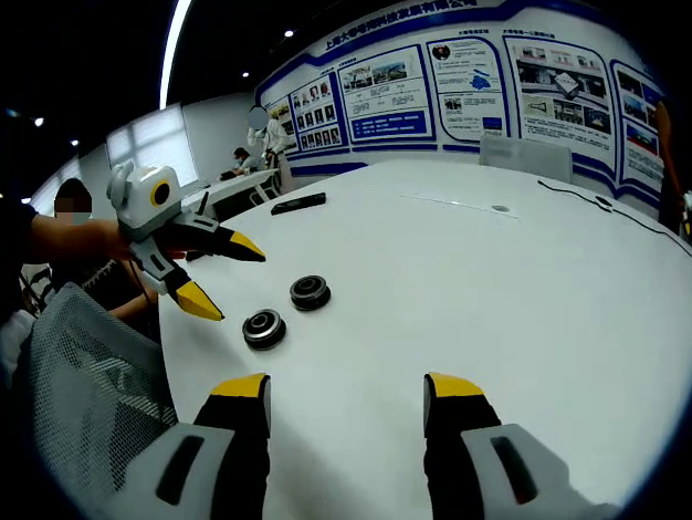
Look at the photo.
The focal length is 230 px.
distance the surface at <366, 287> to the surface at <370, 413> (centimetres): 15.1
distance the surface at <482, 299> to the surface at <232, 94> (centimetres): 509.5
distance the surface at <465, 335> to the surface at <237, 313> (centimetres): 25.5
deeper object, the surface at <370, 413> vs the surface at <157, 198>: surface at <157, 198>
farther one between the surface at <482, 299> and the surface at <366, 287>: surface at <366, 287>
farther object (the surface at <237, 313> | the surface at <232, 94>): surface at <232, 94>
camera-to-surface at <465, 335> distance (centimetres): 18.0
